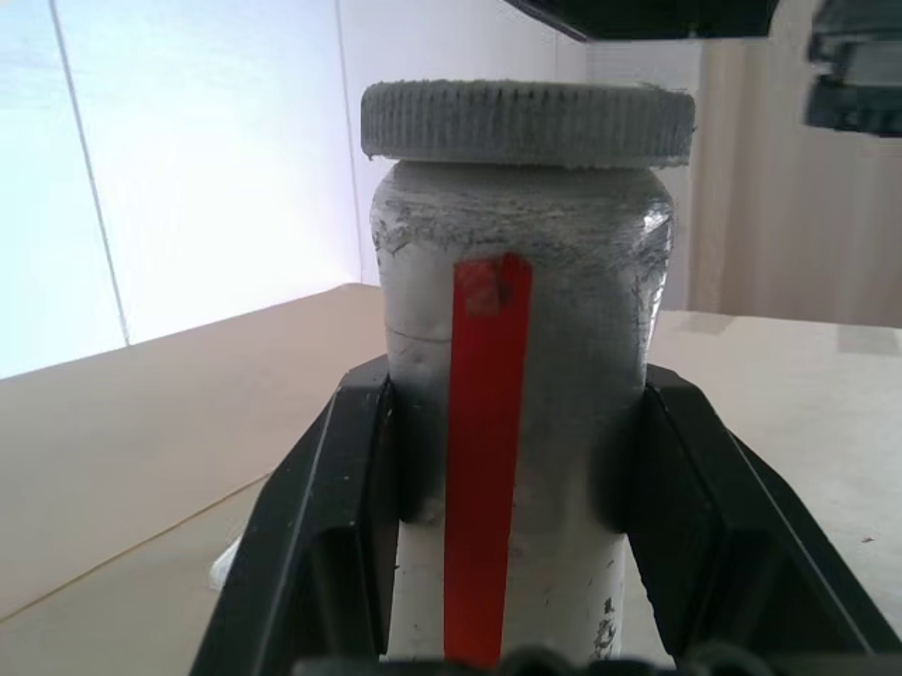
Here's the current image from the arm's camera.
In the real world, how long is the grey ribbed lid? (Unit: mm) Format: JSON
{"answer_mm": 42}

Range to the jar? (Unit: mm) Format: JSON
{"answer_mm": 66}

